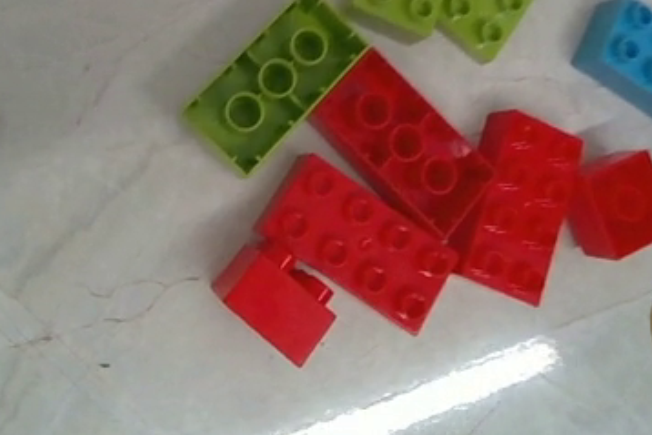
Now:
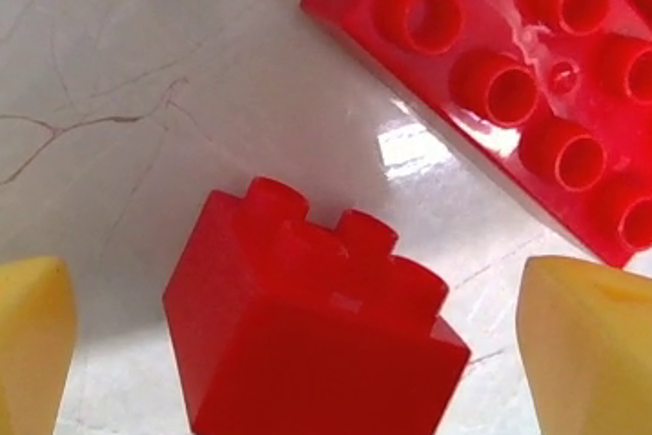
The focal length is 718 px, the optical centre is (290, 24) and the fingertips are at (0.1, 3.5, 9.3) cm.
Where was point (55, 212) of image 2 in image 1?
[167, 323]
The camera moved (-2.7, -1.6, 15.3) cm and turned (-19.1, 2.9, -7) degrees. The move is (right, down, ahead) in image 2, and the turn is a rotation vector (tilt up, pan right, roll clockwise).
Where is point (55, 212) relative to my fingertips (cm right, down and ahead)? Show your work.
Match in image 1: (167, 323)
Lens distortion: small
Corrected for the turn = (167, 323) rotated by (19.1, -2.9, 7) degrees = (120, 52)
Disparity in y = 52 - 212 = -160 px
Pixels from centre = 52 - 24 = 28 px
Depth = (focal length * move down - pixels from centre * move ahead) / disparity = (718 * (-1.6) - 28 * 15.3) / (-160) = (-1148.8 - 428.4) / (-160) = -1577.2 / (-160) = 9.9 cm
Right of the camera = (x - centre x) * depth / focal length = (55 - 290) * 9.9 / 718 = -3.2 cm
Down from the camera = (y - centre y) * depth / focal length = (212 - 24) * 9.9 / 718 = 2.6 cm
From the fingertips = (right, down, depth) - fingertips = (-3.2, 2.6, 9.9) - (0.1, 3.5, 9.3) = (-3.3, -0.9, 0.6) cm
Between the fingers? maybe
